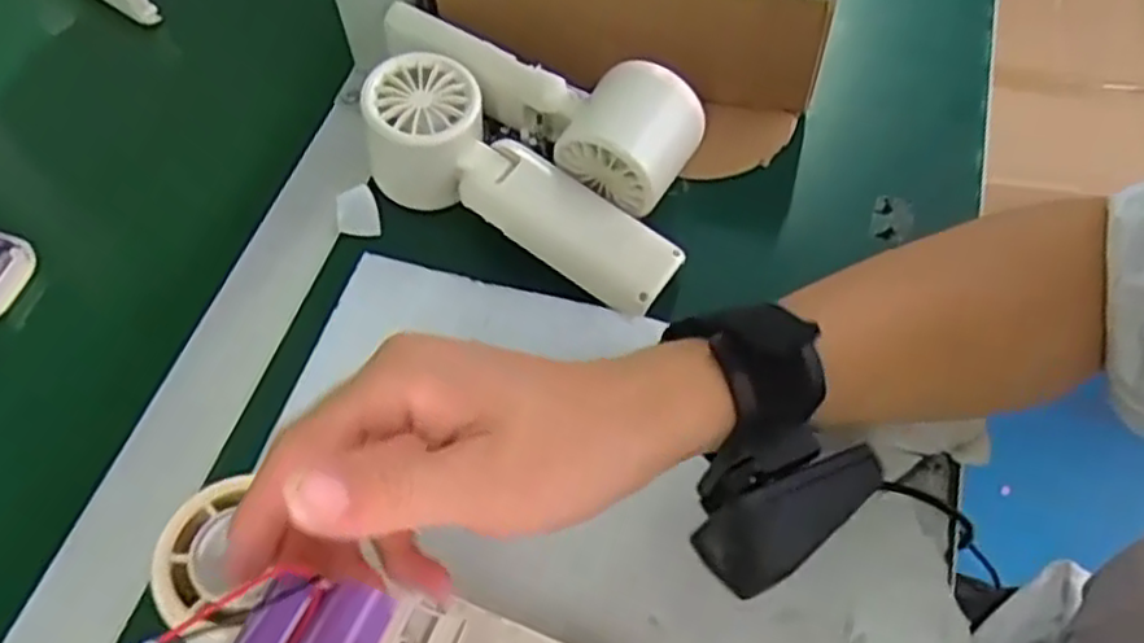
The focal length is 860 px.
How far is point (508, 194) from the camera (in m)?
0.38
